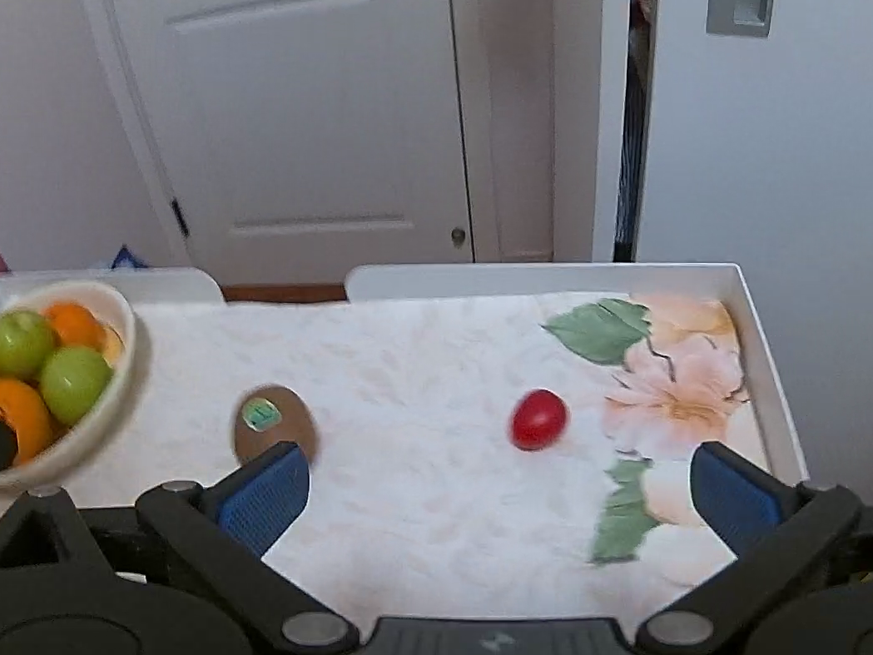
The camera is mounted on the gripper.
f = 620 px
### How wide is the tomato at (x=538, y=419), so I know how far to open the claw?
3.1 cm

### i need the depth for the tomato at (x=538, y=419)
34.2 cm

